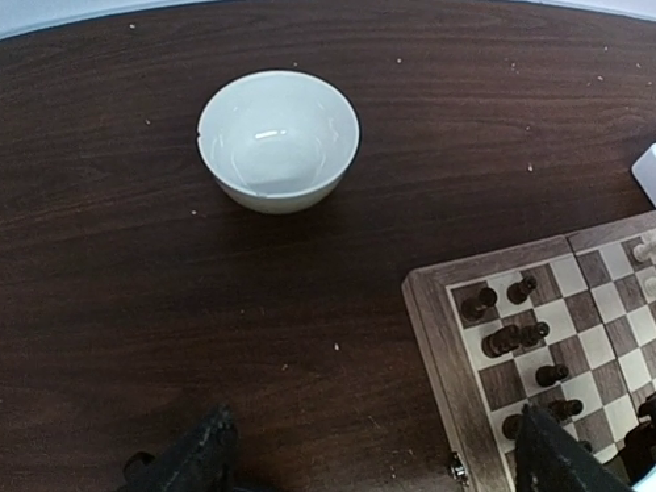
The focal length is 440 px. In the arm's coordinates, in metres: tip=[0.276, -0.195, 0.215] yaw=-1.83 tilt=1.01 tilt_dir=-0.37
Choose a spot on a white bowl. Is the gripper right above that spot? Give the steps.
White bowl: pixel (279, 141)
Spot straight below the gripper: (323, 447)
Gap right in the picture ≈ -0.052 m
Gap up in the picture ≈ 0.227 m
Picture right, in the arm's axes = (cos(yaw), sin(yaw)) = (cos(-1.83), sin(-1.83)) = (-0.256, -0.967)
Picture up, in the arm's axes = (-sin(yaw), cos(yaw)) = (0.967, -0.256)
Move = gap right × picture right + gap up × picture up = -0.052 × (-0.256, -0.967) + 0.227 × (0.967, -0.256) = (0.233, -0.008) m
Target = tip + move = (0.276, -0.195) + (0.233, -0.008) = (0.509, -0.203) m
Distance to move = √(0.233² + (-0.008)²) = 0.233 m
Lined up (within 0.02 m)? 0.233 ≥ 0.02, so no
